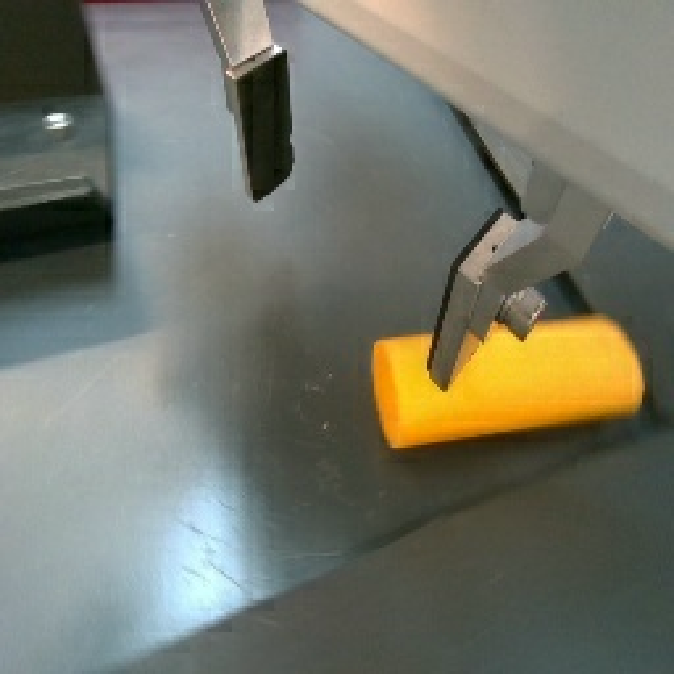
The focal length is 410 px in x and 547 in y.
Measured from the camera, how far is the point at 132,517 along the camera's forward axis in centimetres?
13.7

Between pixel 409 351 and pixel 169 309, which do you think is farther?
pixel 169 309

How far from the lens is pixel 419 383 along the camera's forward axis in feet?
0.472

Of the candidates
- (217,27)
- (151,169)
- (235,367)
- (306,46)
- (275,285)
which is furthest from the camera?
(306,46)

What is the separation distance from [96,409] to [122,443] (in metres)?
0.016

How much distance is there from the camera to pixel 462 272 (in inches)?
4.30

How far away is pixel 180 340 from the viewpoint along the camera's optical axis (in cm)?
17.0

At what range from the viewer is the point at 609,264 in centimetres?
18.7

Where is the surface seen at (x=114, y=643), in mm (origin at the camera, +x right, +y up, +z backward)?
(-64, -68, -121)

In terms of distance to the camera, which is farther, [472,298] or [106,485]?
[106,485]

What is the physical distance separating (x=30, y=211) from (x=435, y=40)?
0.157m

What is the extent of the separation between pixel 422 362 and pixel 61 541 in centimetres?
12.9

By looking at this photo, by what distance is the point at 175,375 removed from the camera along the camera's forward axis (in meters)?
0.162

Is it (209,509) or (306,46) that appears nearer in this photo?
(209,509)

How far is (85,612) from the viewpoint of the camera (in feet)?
0.406

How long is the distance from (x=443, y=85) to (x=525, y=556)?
0.334 ft

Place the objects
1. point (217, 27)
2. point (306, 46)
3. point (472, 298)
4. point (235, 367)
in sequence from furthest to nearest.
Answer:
point (306, 46) → point (235, 367) → point (217, 27) → point (472, 298)

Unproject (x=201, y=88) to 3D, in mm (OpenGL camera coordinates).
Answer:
(-79, 115, -252)

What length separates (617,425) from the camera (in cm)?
17.1

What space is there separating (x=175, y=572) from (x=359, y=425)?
0.075m

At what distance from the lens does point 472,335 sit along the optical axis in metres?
0.121

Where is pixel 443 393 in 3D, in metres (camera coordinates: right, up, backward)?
(0.040, -0.015, -0.144)

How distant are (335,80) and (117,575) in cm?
24.3
